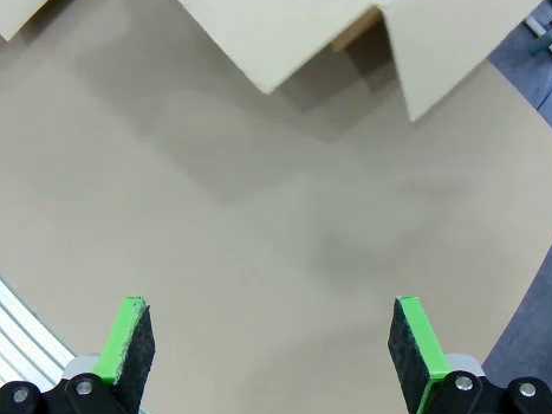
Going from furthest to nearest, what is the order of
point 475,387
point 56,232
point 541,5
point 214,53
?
point 541,5 → point 214,53 → point 56,232 → point 475,387

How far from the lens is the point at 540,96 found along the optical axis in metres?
1.58

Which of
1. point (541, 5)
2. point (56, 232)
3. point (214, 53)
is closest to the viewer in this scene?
point (56, 232)

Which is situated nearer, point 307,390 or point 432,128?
point 307,390

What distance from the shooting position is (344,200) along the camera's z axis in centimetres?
45.8

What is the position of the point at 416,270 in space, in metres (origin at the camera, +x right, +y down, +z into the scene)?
(0.157, 0.072, 0.460)

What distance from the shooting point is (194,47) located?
44.9cm

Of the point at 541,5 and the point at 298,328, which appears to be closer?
the point at 298,328

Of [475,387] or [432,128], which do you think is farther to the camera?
[432,128]

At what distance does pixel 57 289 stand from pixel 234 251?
194 millimetres

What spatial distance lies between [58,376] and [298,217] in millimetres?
412

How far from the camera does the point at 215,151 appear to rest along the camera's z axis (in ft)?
1.46

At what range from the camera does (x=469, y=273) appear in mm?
470

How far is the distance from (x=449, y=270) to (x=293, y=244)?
0.19 meters

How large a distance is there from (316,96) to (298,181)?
100 millimetres

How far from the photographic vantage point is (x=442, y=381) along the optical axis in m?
0.10

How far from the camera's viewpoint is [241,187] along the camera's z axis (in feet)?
1.46

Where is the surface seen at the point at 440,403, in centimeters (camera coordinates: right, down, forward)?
(3.7, 4.5, 8.6)

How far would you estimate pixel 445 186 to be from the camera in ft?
1.57

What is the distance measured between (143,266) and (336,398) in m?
0.25

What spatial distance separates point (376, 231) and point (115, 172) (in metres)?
0.29

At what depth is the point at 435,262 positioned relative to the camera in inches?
18.32

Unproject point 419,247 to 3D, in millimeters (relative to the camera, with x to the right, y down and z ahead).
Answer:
(161, 46, 464)
